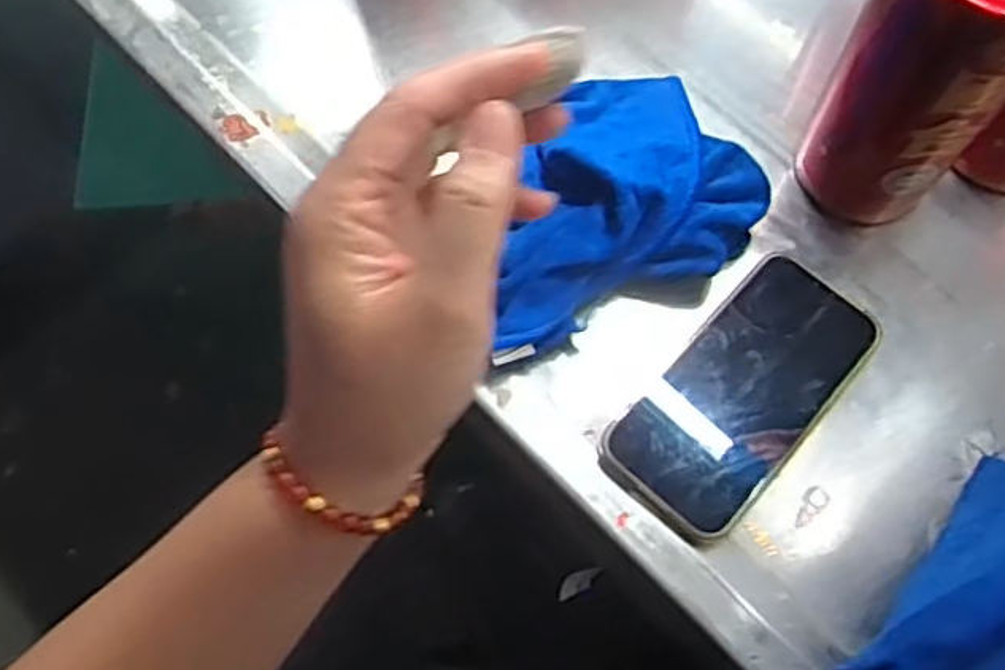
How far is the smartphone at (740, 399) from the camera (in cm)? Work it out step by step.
Opposite edges: (830, 287), (645, 504)
True size across the line of sight ≈ 15.0 cm
Size in the image = √((830 - 645)² + (504 - 287)²) = 285 px
Focal length ≈ 940 px
Depth = focal length × true size / size in the image = 940 × 15.0 / 285 = 49.5 cm
